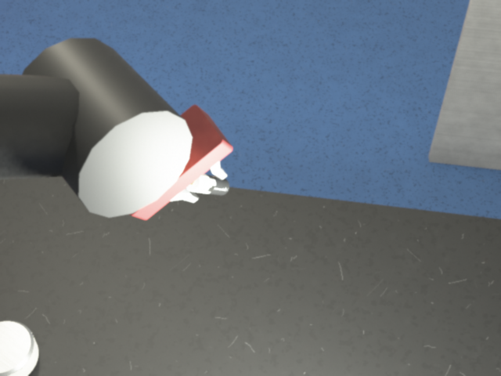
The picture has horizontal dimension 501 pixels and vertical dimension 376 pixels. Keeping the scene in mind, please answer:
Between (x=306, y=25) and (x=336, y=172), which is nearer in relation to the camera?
(x=336, y=172)

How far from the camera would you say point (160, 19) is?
271.7 centimetres

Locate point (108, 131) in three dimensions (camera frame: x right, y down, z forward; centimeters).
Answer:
(-8.7, -3.4, 45.3)

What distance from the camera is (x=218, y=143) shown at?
0.61 metres

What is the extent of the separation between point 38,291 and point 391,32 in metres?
1.92

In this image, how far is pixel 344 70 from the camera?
2531mm

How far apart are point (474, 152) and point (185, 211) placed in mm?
1276

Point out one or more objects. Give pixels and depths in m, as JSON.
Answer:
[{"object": "battery", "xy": [209, 185], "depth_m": 0.712}]

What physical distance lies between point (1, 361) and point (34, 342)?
46 millimetres

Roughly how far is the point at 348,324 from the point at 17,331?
0.46 meters

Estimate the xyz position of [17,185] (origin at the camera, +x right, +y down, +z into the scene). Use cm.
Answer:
(-38.3, -0.4, 121.6)

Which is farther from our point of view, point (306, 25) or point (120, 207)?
point (306, 25)

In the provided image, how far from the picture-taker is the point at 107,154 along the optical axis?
46.5 cm

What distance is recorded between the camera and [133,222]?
1166mm

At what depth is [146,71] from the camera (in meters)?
2.53

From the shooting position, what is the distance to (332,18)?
2.73 m

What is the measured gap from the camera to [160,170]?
50.7 centimetres

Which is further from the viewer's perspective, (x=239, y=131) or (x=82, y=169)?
(x=239, y=131)
